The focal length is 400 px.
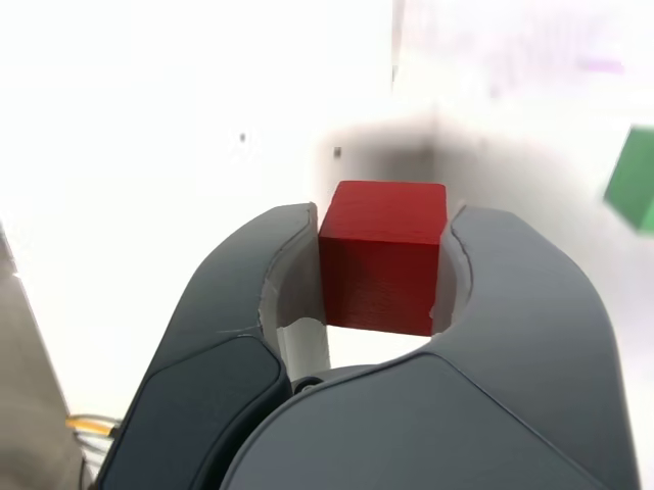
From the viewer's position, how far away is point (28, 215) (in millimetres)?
302

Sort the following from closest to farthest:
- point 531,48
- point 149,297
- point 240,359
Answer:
point 240,359 → point 531,48 → point 149,297

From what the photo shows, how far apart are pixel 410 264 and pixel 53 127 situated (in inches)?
10.27

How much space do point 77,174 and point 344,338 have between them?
0.226 meters

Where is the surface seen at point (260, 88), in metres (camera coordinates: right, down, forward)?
(-0.036, -0.088, 0.221)

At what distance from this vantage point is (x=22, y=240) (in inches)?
12.49

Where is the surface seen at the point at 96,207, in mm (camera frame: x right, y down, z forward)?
(-164, -27, 286)

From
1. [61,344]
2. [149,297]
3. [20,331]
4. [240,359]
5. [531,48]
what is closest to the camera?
[240,359]

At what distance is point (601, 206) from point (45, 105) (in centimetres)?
34.0

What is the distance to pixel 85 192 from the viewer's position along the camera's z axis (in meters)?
0.281

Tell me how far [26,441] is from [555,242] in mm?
2685

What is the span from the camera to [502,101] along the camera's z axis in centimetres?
20.2

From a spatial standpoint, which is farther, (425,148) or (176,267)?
(176,267)

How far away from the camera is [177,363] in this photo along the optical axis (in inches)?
2.80

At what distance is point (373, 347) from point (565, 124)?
0.196 metres

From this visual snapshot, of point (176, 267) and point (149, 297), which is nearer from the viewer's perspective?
point (176, 267)

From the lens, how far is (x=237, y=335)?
7.6cm

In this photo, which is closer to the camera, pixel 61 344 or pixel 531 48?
pixel 531 48

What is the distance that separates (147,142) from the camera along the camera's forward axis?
25.1 cm

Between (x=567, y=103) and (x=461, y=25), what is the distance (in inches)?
2.61

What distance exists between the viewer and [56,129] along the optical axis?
25.8cm

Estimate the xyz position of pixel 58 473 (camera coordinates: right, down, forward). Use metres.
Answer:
(-1.466, 1.260, 2.186)

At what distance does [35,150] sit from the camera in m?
0.270
